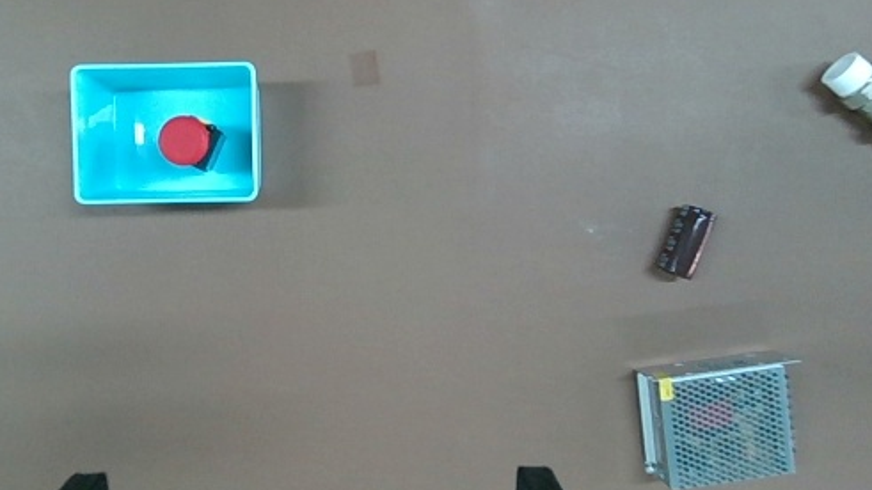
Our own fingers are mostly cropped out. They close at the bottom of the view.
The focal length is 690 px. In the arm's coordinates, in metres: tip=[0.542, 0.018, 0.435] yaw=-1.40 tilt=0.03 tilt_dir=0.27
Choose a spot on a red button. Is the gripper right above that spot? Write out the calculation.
Red button: pixel (183, 139)
Going straight down, the gripper lands at: (351, 267)
Gap right in the picture ≈ -0.125 m
Gap up in the picture ≈ 0.110 m
Picture right, in the arm's axes = (cos(yaw), sin(yaw)) = (cos(-1.40), sin(-1.40)) = (0.170, -0.985)
Picture up, in the arm's axes = (-sin(yaw), cos(yaw)) = (0.985, 0.170)
Move = gap right * picture right + gap up * picture up = -0.125 * (0.170, -0.985) + 0.110 * (0.985, 0.170) = (0.087, 0.142) m
Target = tip + move = (0.542, 0.018) + (0.087, 0.142) = (0.629, 0.160) m
Length of the move = sqrt(0.087^2 + 0.142^2) = 0.167 m
Lined up (within 0.02 m)? 0.167 >= 0.02, so no
